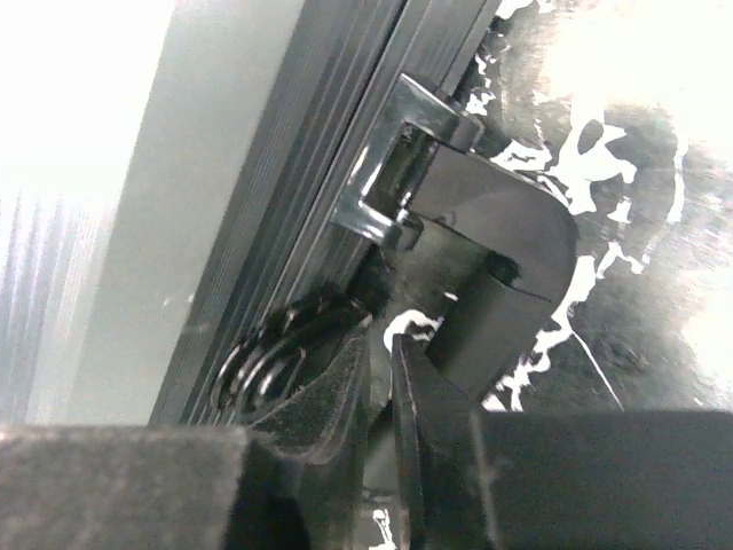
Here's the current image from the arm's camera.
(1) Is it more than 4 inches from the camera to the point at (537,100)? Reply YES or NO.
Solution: YES.
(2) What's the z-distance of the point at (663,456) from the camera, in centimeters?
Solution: 3.1 centimeters.
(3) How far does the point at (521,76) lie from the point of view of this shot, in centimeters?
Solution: 13.7 centimeters.
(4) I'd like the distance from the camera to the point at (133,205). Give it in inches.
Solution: 3.0 inches.
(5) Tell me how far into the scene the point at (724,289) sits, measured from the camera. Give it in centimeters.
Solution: 12.7 centimeters.
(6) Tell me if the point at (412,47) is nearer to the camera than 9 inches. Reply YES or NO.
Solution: YES.
